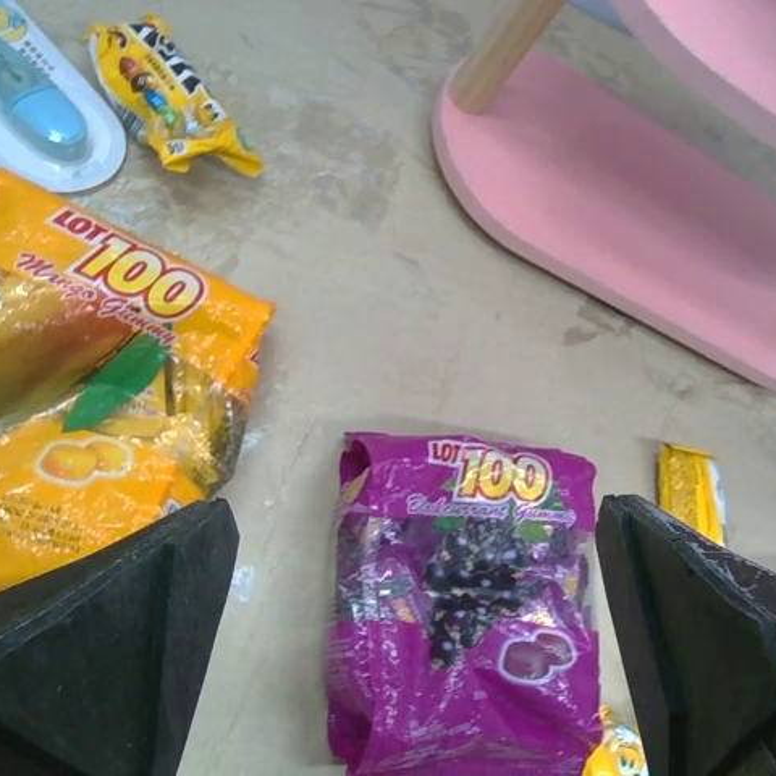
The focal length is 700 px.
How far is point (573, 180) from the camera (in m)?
0.50
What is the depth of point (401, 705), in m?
0.29
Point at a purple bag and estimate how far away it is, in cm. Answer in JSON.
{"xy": [461, 650], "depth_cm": 31.3}
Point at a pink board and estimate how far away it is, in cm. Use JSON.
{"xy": [598, 198], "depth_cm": 50.3}
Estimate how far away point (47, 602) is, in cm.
8.7
